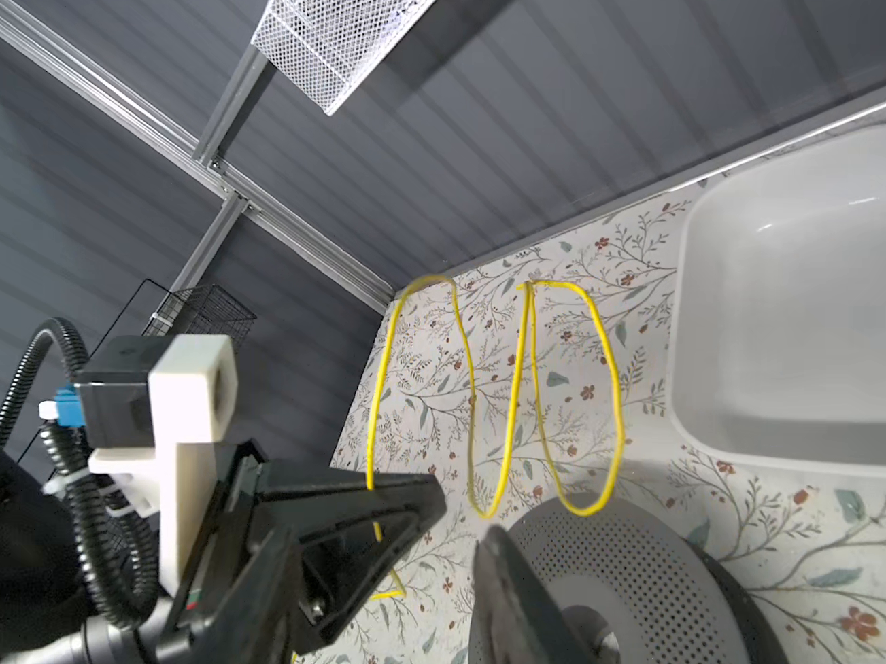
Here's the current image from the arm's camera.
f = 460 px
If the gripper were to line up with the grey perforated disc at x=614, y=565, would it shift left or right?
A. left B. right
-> B
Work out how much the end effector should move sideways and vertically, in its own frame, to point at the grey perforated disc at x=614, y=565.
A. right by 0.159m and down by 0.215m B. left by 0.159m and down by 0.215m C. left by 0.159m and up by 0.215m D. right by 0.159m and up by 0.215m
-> A
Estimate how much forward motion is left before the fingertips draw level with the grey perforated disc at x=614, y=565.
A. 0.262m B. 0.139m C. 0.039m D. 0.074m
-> B
